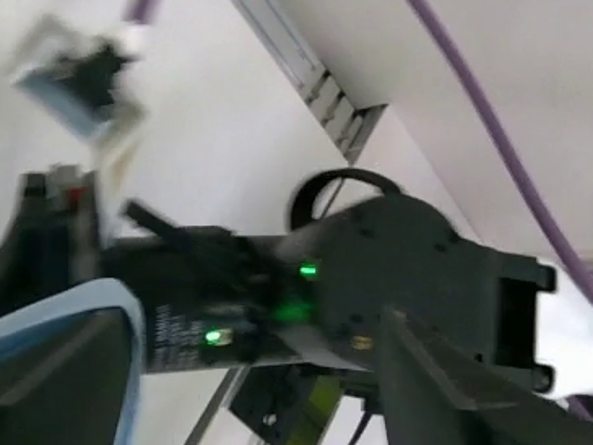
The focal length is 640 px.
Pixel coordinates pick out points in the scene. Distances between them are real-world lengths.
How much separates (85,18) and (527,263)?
379 millimetres

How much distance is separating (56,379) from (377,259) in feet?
0.403

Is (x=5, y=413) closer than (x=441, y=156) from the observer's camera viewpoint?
Yes

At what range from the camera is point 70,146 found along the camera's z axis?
0.468m

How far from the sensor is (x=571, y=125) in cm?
65.3

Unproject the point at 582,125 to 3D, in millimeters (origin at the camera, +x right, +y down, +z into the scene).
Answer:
(285, -96, 648)

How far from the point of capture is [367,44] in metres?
0.686

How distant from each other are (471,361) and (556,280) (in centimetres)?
19.6

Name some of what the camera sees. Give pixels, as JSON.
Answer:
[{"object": "blue hem", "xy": [130, 406]}]

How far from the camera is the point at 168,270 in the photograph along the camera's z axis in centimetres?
24.3

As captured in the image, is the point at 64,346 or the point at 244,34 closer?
the point at 64,346

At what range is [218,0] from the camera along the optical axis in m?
0.586

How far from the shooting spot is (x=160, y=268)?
0.242 meters

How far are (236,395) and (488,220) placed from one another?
0.429 m

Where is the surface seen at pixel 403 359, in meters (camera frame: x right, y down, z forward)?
(0.018, 0.023, 0.105)

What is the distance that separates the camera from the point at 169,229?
248 millimetres

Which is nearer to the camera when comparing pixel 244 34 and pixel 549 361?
pixel 549 361

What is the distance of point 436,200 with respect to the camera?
0.789 m
